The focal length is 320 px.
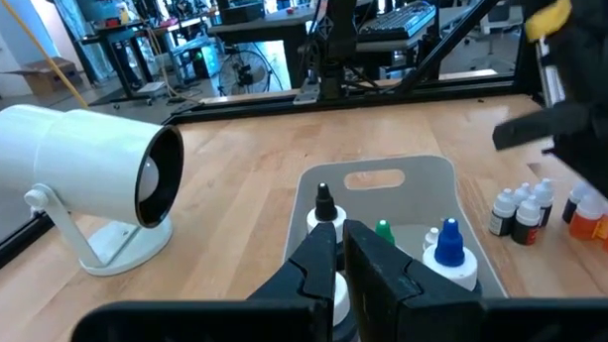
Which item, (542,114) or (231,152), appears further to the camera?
(231,152)

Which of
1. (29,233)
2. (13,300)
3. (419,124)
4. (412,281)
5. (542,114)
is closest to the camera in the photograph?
(412,281)

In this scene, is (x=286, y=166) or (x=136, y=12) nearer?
(x=286, y=166)

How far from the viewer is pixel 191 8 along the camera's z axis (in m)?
4.32

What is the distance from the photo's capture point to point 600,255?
0.27 metres

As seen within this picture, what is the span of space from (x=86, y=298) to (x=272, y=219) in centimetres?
20.5

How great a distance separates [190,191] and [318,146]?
21.4 centimetres

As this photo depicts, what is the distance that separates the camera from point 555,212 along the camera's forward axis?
322 mm

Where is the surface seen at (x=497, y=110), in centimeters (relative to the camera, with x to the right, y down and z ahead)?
(33.5, -10.5, 55.2)

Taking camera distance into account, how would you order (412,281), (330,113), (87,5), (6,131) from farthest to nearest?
(87,5) → (330,113) → (6,131) → (412,281)

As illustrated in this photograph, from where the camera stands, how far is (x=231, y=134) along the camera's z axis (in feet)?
2.13

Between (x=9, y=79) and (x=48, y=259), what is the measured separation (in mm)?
5712

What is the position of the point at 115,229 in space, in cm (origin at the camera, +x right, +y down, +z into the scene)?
(-23.0, 7.1, 39.0)

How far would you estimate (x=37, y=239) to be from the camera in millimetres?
427

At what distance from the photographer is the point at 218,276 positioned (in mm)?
321

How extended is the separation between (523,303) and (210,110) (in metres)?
0.77

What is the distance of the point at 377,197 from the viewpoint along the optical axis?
13.03 inches

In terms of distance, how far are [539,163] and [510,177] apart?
0.05 metres

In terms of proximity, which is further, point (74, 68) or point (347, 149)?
point (74, 68)

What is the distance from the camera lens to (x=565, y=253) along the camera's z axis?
27.9 cm

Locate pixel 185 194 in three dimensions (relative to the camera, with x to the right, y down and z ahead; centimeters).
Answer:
(-17.2, 3.5, 46.7)

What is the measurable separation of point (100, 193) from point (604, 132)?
395 mm

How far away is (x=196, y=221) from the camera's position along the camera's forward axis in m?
0.41
